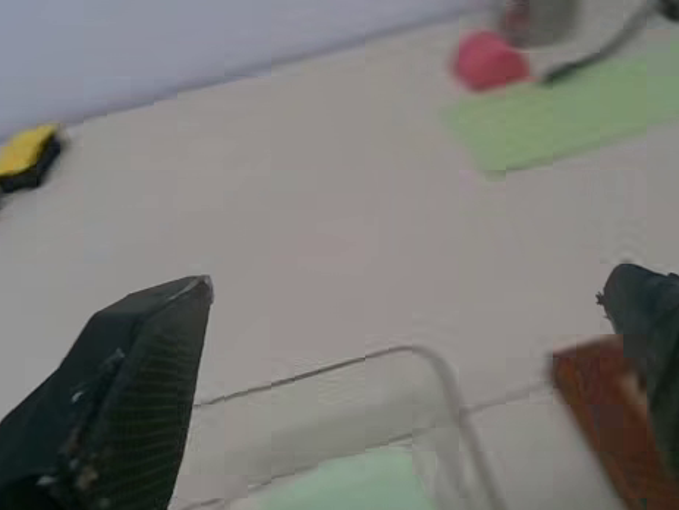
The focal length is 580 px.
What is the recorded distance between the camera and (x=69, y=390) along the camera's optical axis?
0.066 meters

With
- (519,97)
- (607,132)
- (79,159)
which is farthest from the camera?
(79,159)

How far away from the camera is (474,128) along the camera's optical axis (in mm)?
410

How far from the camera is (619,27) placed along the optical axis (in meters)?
0.491

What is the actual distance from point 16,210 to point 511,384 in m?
0.405

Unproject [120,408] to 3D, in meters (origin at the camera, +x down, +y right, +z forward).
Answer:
(0.017, -0.025, 0.067)

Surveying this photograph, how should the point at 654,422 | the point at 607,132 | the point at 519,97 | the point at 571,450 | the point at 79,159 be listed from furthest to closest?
the point at 79,159 → the point at 519,97 → the point at 607,132 → the point at 571,450 → the point at 654,422

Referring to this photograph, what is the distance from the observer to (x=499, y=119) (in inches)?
16.23

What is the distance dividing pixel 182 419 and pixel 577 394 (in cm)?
17.7

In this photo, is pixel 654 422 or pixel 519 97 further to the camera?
pixel 519 97

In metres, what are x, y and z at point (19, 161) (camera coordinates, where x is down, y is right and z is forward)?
(-0.079, -0.269, 0.494)

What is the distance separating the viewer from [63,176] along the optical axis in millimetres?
491

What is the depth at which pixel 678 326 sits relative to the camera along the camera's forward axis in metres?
0.077

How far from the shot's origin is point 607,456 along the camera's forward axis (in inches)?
7.73

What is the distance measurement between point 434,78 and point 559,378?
324mm

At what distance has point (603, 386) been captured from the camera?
0.215 meters

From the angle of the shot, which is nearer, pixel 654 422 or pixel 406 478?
pixel 654 422

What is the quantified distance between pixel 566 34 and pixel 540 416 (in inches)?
15.29

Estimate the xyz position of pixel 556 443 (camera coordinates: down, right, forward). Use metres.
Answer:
(0.072, 0.082, 0.216)

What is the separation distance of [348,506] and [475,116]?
0.300 m

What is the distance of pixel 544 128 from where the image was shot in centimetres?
39.1

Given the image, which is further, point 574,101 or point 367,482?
point 574,101
